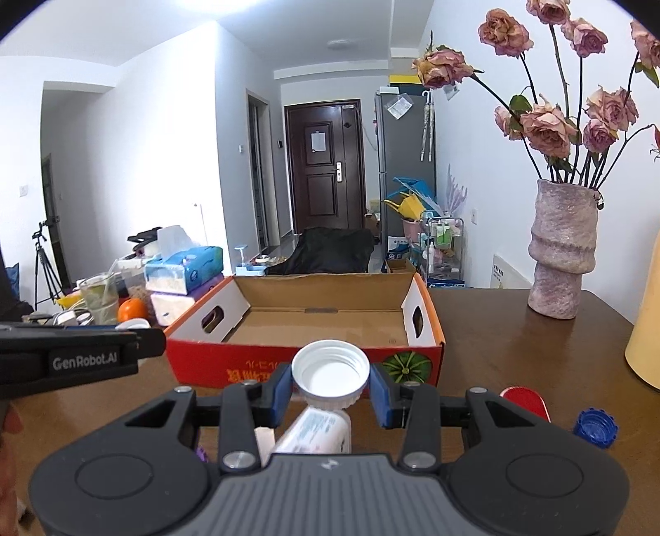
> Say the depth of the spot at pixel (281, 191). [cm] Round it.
Somewhere near 428 centimeters.
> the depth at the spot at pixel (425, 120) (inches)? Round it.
It's 99 inches away.
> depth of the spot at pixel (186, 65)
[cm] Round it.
Roughly 209 centimeters.
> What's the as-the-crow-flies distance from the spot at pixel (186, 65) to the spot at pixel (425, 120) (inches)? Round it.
Best guess: 95 inches.
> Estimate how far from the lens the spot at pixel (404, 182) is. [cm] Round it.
The camera is 255 centimeters from the spot at pixel (404, 182).
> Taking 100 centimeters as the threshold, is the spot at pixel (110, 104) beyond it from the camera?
Yes
